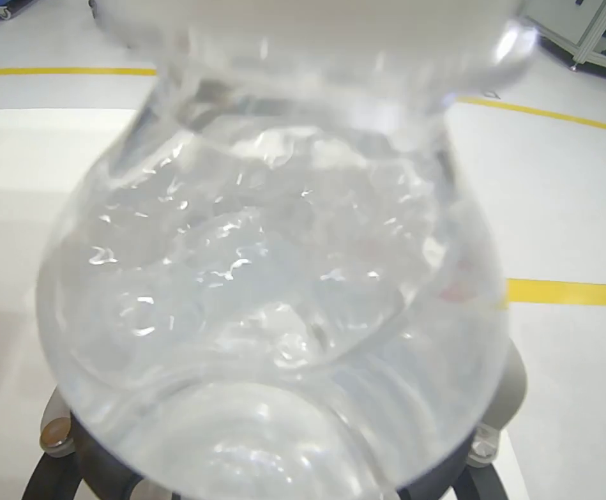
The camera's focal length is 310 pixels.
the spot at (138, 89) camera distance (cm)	152
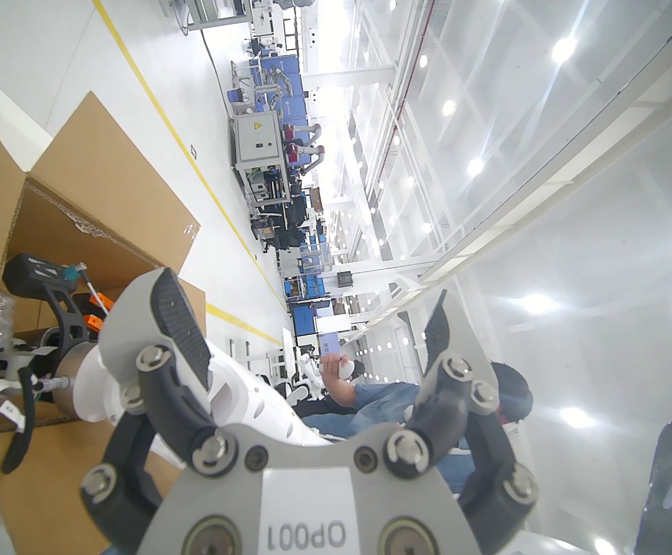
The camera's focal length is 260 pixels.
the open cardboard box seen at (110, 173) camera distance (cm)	31
